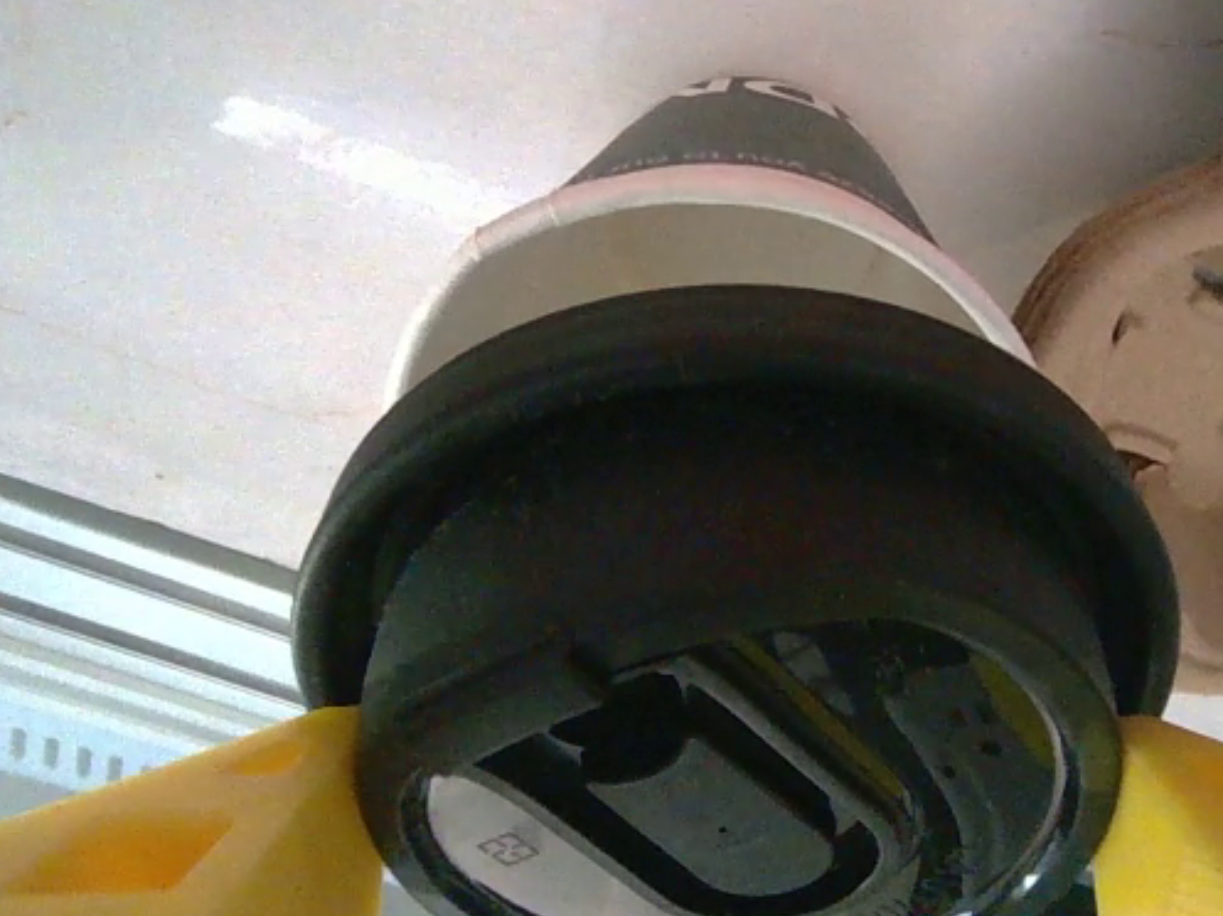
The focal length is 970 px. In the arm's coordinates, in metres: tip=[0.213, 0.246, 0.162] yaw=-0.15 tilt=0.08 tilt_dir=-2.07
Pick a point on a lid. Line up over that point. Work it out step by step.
Lid: at (736, 693)
Spot straight below the gripper: (745, 767)
Gap right in the image: about -0.001 m
Gap up in the image: about 0.018 m
Image right, in the arm's axes = (cos(yaw), sin(yaw)) = (cos(-0.15), sin(-0.15)) = (0.989, -0.149)
Image up, in the arm's axes = (-sin(yaw), cos(yaw)) = (0.149, 0.989)
Move = gap right * image right + gap up * image up = -0.001 * (0.989, -0.149) + 0.018 * (0.149, 0.989) = (0.002, 0.018) m
Target = tip + move = (0.213, 0.246) + (0.002, 0.018) = (0.215, 0.264) m
Distance to move = sqrt(0.002^2 + 0.018^2) = 0.018 m
Lined up already (within 0.02 m)? 0.018 < 0.02, so yes
